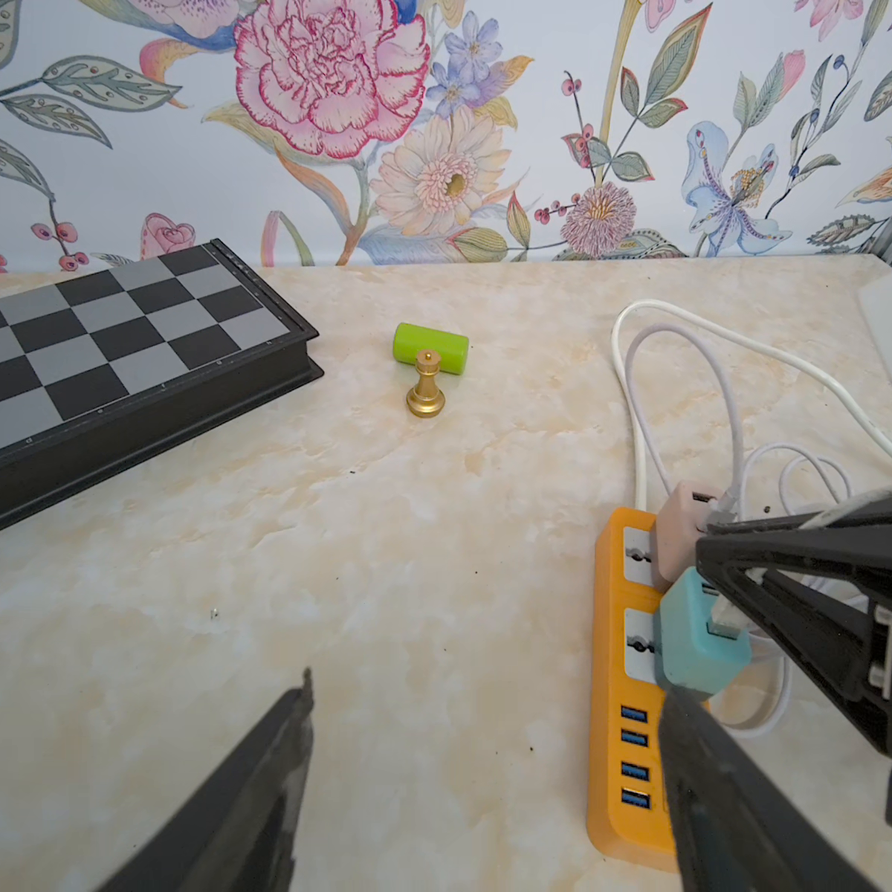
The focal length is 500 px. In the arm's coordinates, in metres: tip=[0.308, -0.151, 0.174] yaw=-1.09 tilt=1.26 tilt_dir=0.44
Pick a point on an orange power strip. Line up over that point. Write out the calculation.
Orange power strip: at (630, 825)
Where the gripper would land: (436, 856)
Offset right in the picture ≈ 0.075 m
Offset up in the picture ≈ 0.005 m
Picture right, in the arm's axes = (cos(yaw), sin(yaw)) = (cos(-1.09), sin(-1.09)) = (0.462, -0.887)
Picture up, in the arm's axes = (-sin(yaw), cos(yaw)) = (0.887, 0.462)
Move = offset right × picture right + offset up × picture up = 0.075 × (0.462, -0.887) + 0.005 × (0.887, 0.462) = (0.039, -0.064) m
Goal = tip + move = (0.308, -0.151) + (0.039, -0.064) = (0.347, -0.215) m
Length of the move = √(0.039² + (-0.064)²) = 0.075 m
Lined up to begin with (within 0.02 m)? 0.075 ≥ 0.02, so no
